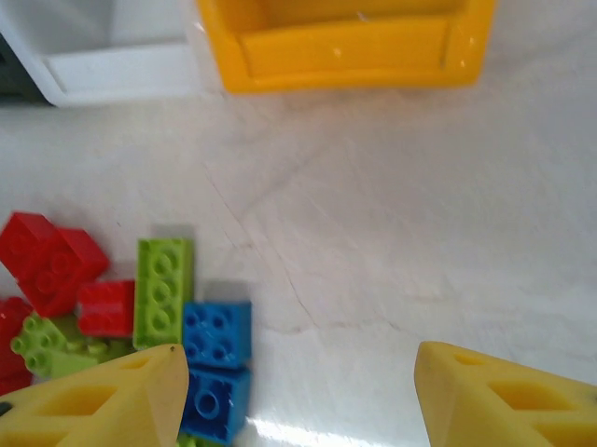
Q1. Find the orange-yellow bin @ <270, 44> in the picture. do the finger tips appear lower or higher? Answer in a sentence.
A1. The finger tips are lower in the picture.

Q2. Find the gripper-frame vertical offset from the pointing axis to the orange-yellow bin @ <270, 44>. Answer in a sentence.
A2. Shift 73 mm up.

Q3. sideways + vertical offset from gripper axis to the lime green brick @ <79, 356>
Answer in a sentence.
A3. You'd move 120 mm left and 81 mm down.

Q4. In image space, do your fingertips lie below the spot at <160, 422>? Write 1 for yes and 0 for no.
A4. 0.

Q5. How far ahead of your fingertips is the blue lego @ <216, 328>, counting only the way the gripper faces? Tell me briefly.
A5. The blue lego @ <216, 328>: 76 mm.

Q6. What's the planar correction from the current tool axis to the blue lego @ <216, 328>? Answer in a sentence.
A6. Aligning the claw with the blue lego @ <216, 328> in gripper coordinates takes 41 mm left and 57 mm down.

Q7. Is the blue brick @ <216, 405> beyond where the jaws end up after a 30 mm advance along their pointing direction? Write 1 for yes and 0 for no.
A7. 1

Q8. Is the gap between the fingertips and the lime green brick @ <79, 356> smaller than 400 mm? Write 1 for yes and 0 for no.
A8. 1

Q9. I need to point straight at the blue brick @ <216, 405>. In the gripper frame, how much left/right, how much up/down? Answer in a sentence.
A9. It's 41 mm left and 90 mm down in the gripper's frame.

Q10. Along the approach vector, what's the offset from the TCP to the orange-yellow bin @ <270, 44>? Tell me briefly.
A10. 117 mm forward.

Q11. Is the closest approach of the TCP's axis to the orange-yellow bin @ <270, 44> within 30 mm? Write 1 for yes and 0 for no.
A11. 0

